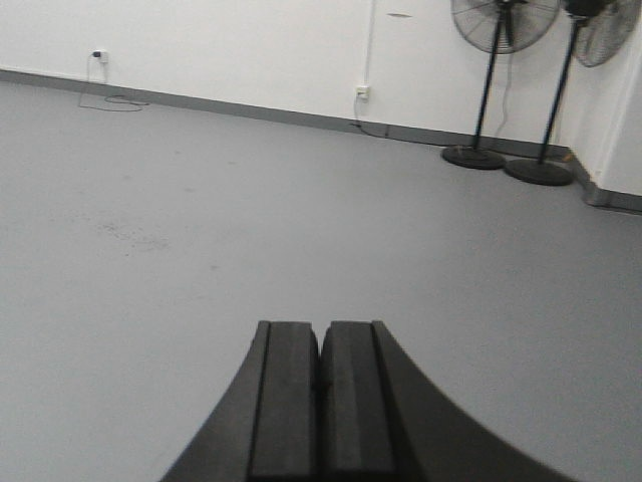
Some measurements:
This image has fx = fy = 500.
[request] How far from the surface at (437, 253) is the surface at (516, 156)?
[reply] 156 cm
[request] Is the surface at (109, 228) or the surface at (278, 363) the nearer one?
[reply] the surface at (278, 363)
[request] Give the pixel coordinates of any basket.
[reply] not in this picture
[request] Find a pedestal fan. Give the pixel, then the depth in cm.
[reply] (505, 20), 289 cm
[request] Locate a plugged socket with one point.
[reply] (98, 53)
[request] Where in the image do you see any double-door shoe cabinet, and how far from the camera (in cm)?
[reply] double-door shoe cabinet not visible
